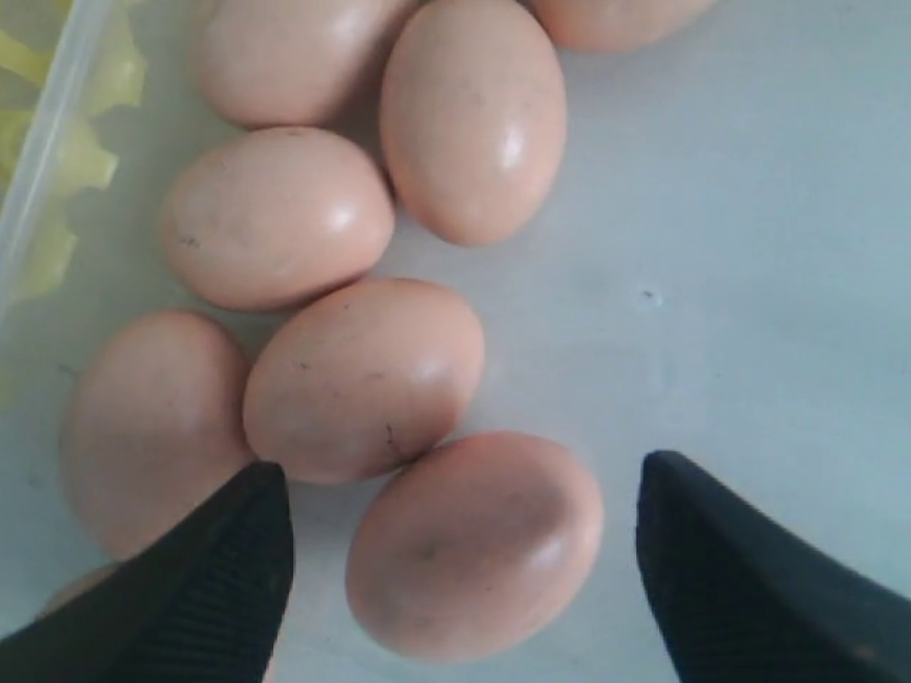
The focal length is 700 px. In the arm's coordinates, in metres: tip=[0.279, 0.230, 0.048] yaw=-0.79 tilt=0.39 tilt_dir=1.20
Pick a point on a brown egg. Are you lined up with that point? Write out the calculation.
Brown egg: at (477, 554)
Spot straight below the gripper: (478, 477)
Gap right in the picture: about 0.001 m
Gap up in the picture: about -0.013 m
Picture right, in the arm's axes = (cos(yaw), sin(yaw)) = (cos(-0.79), sin(-0.79)) = (0.704, -0.710)
Picture up, in the arm's axes = (-sin(yaw), cos(yaw)) = (0.710, 0.704)
Move = gap right * picture right + gap up * picture up = 0.001 * (0.704, -0.710) + (-0.013) * (0.710, 0.704) = (-0.009, -0.010) m
Goal = tip + move = (0.279, 0.230) + (-0.009, -0.010) = (0.270, 0.220) m
Length of the move = sqrt((-0.009)^2 + (-0.010)^2) = 0.013 m
Lined up (within 0.02 m)? 0.013 < 0.02, so yes
